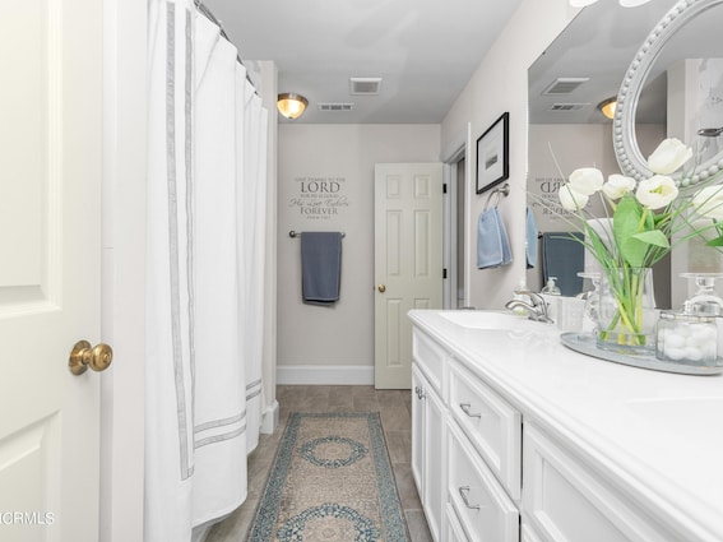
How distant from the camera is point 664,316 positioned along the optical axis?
0.84 metres

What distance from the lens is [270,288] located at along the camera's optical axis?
2399 mm

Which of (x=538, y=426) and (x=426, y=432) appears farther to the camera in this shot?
(x=426, y=432)

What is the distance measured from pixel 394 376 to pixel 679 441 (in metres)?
2.83

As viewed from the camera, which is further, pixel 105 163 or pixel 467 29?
pixel 467 29

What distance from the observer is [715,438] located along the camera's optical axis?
1.74 ft

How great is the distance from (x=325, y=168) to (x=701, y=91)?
8.91ft

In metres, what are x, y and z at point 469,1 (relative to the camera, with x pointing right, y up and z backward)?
(0.52, 1.30, -1.82)

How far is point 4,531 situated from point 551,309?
1.64 metres

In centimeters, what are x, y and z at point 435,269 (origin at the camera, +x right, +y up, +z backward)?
(64, 1, -326)

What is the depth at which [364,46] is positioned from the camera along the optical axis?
216 centimetres

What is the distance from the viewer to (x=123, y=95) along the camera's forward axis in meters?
0.84

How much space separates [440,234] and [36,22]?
2.91m

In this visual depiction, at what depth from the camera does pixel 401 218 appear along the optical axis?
3255mm

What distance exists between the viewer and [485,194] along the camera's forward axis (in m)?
2.29

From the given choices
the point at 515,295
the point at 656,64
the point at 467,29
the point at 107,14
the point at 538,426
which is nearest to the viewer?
the point at 538,426

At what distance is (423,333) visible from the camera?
1500 millimetres

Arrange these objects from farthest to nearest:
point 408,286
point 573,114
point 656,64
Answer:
point 408,286
point 573,114
point 656,64

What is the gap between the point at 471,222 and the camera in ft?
8.30

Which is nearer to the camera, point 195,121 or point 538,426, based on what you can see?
point 538,426

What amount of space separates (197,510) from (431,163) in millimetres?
2905

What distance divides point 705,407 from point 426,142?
3.11 metres

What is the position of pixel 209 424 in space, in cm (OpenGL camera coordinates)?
(-52, -52, -124)
